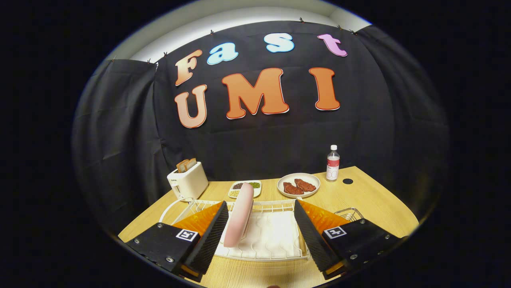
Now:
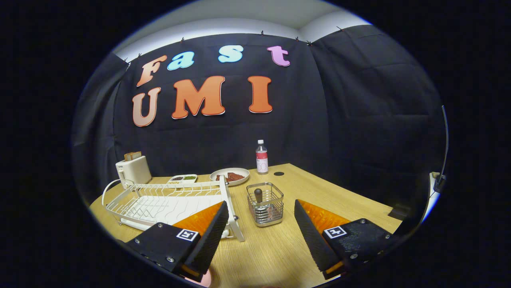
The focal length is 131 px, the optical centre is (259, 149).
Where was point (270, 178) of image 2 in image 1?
[340, 187]
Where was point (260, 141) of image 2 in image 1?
[333, 147]
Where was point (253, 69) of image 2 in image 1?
[311, 59]
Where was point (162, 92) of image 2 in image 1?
[209, 89]
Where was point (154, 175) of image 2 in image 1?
[211, 179]
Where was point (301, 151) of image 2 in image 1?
[366, 153]
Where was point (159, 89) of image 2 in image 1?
[204, 86]
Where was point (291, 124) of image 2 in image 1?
[359, 123]
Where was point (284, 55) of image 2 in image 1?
[337, 44]
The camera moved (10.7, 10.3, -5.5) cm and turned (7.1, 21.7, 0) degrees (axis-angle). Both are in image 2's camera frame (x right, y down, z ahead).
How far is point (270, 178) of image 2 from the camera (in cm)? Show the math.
Match in image 1: (340, 187)
Lens distortion: too large to triangulate
Estimated depth: about 59.7 cm
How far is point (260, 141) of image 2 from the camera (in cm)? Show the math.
Match in image 1: (333, 147)
Lens distortion: too large to triangulate
Estimated depth: about 63.7 cm
